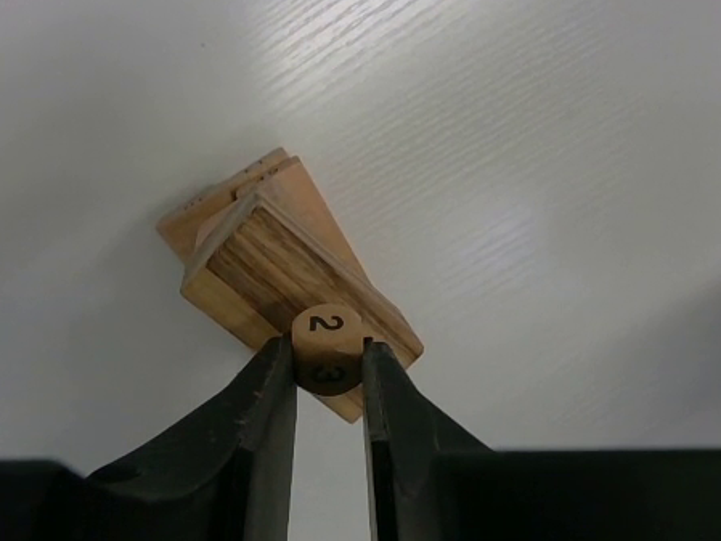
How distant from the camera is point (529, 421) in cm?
29.5

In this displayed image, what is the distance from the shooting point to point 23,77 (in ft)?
0.683

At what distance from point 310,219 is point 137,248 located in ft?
0.226

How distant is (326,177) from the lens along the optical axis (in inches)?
9.42

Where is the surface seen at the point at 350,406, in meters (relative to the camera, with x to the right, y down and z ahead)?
(-0.002, 0.035, 0.159)

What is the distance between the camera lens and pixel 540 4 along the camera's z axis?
0.234 meters

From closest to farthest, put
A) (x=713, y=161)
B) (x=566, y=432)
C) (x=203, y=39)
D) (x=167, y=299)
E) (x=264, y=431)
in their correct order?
1. (x=264, y=431)
2. (x=203, y=39)
3. (x=167, y=299)
4. (x=713, y=161)
5. (x=566, y=432)

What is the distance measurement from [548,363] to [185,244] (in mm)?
169

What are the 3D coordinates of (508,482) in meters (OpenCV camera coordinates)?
(0.008, 0.011, 0.033)

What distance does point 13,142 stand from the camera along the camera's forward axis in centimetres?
21.4

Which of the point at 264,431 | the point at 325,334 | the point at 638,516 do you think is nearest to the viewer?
the point at 638,516

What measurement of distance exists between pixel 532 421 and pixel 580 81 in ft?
0.503

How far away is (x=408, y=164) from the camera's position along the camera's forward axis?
0.801ft

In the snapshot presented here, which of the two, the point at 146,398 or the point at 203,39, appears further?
the point at 146,398

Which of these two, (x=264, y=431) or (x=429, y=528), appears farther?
(x=264, y=431)

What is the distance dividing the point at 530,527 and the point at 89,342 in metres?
0.239

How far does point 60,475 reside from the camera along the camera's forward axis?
0.038 meters

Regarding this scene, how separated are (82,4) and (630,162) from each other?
0.216 metres

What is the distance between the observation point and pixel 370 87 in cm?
23.2

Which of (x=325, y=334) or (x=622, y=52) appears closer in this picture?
(x=325, y=334)

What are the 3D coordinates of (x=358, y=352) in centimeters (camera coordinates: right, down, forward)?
(0.0, 1.9, 14.3)

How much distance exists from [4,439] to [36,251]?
80 mm

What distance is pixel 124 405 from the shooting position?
0.252 m
